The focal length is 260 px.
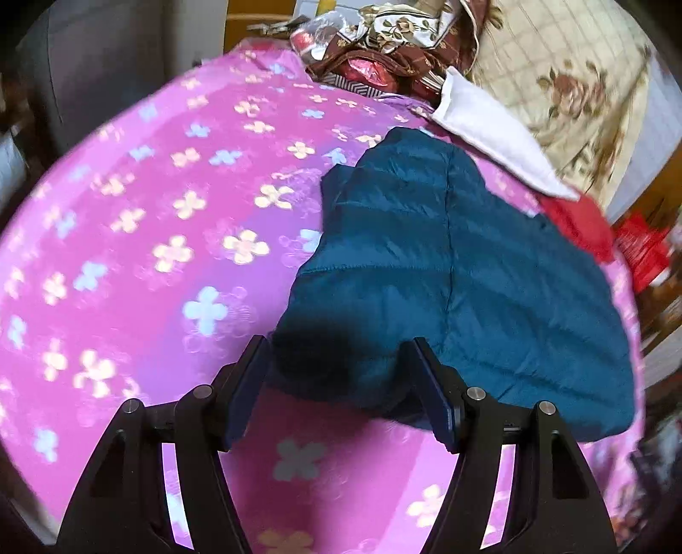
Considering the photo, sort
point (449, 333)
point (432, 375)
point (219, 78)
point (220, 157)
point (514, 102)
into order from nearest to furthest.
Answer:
point (432, 375) < point (449, 333) < point (220, 157) < point (219, 78) < point (514, 102)

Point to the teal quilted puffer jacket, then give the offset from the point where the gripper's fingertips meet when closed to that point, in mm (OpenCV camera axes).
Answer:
(460,264), offset (86, -45, 37)

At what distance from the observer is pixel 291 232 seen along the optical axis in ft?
0.83

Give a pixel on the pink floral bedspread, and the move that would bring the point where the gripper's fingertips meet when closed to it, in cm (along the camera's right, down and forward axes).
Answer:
(170,238), offset (-16.4, -7.5, 8.8)

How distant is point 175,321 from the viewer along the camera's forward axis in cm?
18.4

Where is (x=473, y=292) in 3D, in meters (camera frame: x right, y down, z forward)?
(0.091, 0.009, 0.159)

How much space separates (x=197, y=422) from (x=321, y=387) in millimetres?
85

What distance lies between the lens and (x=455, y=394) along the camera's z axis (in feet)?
0.24

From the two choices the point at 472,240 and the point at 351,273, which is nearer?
the point at 351,273

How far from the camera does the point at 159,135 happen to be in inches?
11.42

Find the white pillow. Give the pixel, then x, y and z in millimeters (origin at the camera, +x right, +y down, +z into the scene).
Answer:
(489,127), at (356, -354, 463)

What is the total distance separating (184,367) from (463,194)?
0.928 ft

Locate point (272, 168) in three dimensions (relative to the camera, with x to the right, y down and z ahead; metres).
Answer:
(-0.080, -0.136, 0.297)

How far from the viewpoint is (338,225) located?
0.564 ft

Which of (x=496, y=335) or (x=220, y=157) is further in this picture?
(x=220, y=157)

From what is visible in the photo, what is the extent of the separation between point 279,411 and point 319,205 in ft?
0.69

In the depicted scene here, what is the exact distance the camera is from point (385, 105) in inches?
19.75

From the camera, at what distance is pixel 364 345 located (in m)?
0.13

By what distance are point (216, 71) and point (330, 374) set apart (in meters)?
0.63

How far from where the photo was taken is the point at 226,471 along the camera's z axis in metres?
0.14
